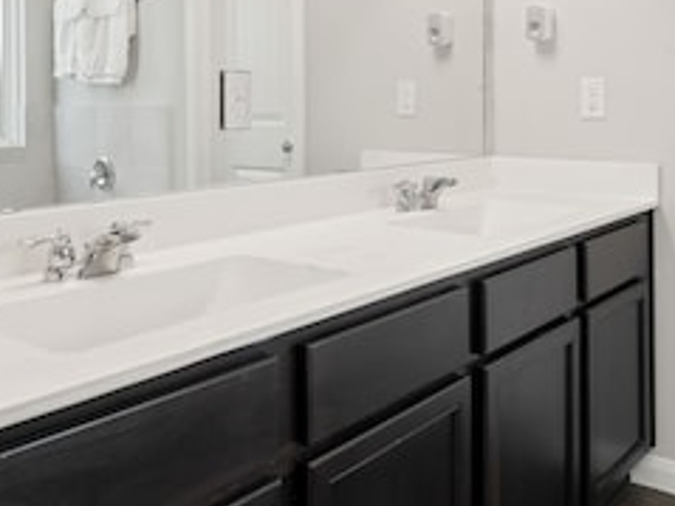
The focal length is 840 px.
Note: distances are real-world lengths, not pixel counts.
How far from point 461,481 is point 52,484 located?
0.83 metres

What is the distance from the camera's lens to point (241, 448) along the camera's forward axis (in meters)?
1.16

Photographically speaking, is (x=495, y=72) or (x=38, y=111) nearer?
(x=38, y=111)

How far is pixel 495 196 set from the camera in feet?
7.80

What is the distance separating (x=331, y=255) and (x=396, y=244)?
154 millimetres

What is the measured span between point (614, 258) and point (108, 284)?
123 centimetres

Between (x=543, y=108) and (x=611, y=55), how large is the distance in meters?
0.27

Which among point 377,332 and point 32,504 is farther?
point 377,332

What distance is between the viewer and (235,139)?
185 centimetres

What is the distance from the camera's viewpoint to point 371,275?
141cm

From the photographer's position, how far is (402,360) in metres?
1.41

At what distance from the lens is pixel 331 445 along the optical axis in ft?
4.28

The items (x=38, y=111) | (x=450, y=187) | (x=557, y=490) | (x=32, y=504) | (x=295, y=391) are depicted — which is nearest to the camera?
(x=32, y=504)

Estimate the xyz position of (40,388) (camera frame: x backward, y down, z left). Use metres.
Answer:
(-0.94, 0.13, 0.30)

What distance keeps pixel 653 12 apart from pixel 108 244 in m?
1.55

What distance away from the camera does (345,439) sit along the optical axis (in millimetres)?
1326

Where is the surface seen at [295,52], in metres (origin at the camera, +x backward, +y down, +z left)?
(-1.97, -0.48, 0.10)

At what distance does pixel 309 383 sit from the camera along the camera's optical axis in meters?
1.24

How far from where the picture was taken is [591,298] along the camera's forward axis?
1.98m

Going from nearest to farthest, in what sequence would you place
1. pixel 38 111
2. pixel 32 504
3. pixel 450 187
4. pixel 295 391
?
pixel 32 504 < pixel 295 391 < pixel 38 111 < pixel 450 187

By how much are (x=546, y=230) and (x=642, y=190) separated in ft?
2.03

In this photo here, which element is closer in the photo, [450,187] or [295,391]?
[295,391]

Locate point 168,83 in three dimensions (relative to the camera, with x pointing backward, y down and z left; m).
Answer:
(-1.69, -0.34, 0.33)
